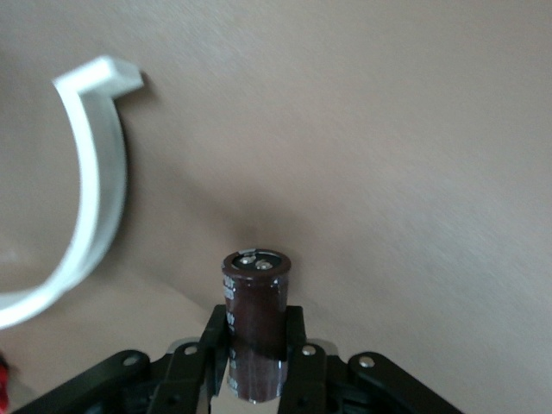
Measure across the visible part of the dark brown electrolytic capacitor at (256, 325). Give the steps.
Physical size: about 2.4 cm
Edges: (228, 325), (285, 325)
Apparent size = 285 - 228 = 57 px
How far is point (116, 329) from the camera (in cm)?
18.1
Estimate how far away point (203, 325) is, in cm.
17.9
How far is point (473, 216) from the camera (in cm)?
16.1
